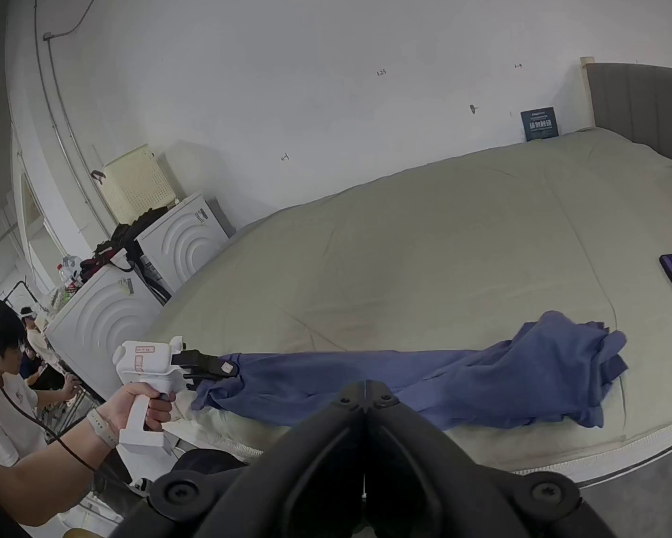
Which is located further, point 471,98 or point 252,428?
point 471,98

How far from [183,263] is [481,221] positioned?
141.9cm

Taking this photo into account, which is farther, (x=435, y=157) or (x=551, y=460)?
(x=435, y=157)

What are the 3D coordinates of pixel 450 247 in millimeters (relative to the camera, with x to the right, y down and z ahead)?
(240, -45, 526)

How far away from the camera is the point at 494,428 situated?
0.749 feet

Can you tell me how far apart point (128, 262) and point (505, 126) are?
1879mm

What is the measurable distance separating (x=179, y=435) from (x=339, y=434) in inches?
26.66

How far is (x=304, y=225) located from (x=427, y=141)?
691mm

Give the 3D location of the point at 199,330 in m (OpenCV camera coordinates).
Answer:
(-0.416, 0.183, 0.734)

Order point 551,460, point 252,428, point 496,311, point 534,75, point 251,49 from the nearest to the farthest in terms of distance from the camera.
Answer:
point 551,460 → point 496,311 → point 252,428 → point 534,75 → point 251,49

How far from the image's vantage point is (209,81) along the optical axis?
118.4cm

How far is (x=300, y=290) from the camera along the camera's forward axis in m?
0.653

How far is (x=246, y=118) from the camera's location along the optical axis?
1284mm

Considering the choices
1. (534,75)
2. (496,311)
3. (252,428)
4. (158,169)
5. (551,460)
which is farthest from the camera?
(158,169)

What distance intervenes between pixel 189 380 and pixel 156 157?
6.241 ft

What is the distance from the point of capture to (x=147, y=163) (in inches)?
54.26

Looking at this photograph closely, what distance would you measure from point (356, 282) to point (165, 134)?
1799mm

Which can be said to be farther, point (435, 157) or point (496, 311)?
point (435, 157)

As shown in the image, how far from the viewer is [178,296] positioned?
3.562 feet

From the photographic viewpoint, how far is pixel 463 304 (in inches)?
15.50

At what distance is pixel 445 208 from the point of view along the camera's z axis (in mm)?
668

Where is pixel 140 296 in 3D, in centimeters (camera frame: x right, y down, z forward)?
(-95.2, 12.7, 107.6)

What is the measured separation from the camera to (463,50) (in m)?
0.800
